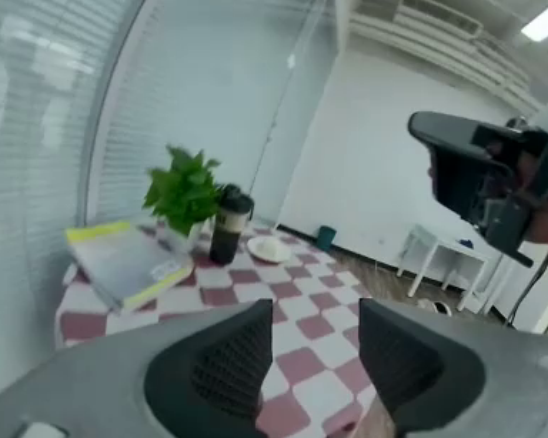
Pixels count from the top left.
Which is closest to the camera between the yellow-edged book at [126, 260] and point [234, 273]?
The yellow-edged book at [126, 260], it seems.
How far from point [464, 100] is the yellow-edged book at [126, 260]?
The distance is about 339 centimetres.
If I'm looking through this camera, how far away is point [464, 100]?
178 centimetres or so.
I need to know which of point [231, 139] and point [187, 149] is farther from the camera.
Point [231, 139] is the farther one.
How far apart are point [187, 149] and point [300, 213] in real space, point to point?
Around 203 centimetres, point to point.
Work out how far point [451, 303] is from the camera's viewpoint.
The depth is 204 centimetres.
